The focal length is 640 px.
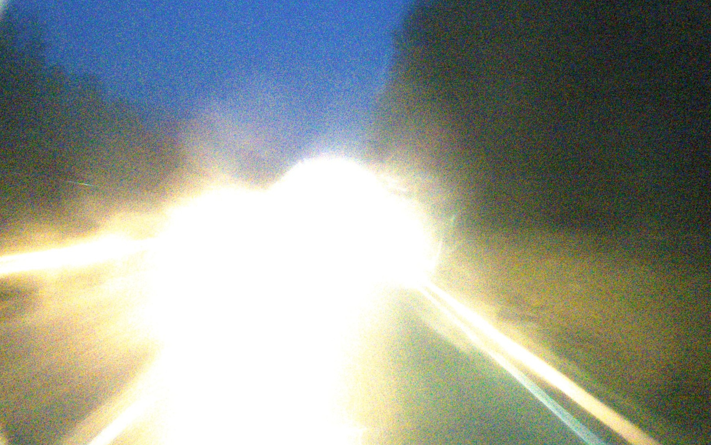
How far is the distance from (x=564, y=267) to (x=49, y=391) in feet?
34.4

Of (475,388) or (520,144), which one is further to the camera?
(520,144)

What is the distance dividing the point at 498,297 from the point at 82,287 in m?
8.87

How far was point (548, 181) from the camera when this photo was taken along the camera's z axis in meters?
19.3

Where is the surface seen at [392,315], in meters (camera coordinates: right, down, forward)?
(0.60, 1.42, 10.29)

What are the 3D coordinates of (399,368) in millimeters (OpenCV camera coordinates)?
(454, 1430, 6592)

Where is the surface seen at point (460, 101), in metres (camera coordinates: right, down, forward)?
(4.73, -5.18, 28.69)

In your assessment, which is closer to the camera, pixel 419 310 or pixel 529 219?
pixel 419 310

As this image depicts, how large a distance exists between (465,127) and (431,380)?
28.3 metres

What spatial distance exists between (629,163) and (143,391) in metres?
11.7

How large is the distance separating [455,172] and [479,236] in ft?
46.3

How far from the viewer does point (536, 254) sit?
1619 centimetres

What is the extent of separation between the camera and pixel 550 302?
36.8ft

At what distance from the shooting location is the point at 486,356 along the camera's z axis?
7.26 m

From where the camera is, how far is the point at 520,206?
21.4 m

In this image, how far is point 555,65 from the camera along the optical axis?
2001 cm

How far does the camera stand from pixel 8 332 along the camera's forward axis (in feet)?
27.1

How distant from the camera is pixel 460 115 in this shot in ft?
107

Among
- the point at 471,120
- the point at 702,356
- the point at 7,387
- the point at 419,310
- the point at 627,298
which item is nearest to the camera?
the point at 7,387

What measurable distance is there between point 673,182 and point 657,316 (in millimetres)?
4096

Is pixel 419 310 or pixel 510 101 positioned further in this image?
pixel 510 101

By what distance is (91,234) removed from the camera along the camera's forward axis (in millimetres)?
41076

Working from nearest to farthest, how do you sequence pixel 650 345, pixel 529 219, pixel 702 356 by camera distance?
pixel 702 356
pixel 650 345
pixel 529 219
